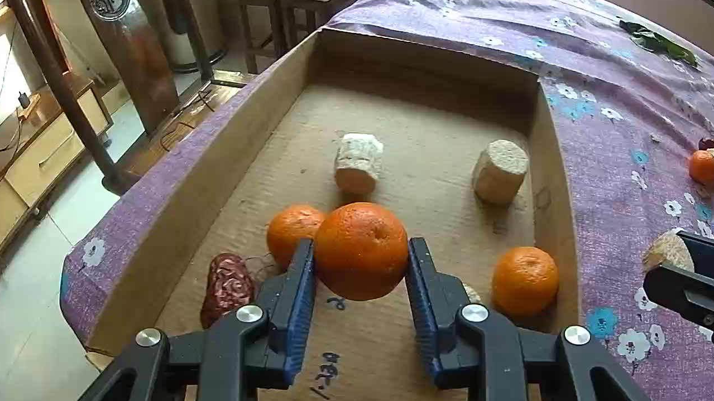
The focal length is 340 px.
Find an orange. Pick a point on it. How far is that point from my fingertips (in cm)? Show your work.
Where the fingertips would meet: at (361, 247), depth ≈ 13.1 cm
Orange: at (361, 241), depth ≈ 10.5 cm
Ahead = object depth - fingertip depth = 10.5 - 13.1 = -2.6 cm
Right of the fingertips ≈ 0.0 cm
Down from the fingertips ≈ -0.9 cm
Total distance = √(ahead² + right² + down²) = √((-2.6)² + 0.0² + (-0.9)²) = 2.8 cm
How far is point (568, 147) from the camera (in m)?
0.260
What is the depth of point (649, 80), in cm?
33.6
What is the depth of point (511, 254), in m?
0.156
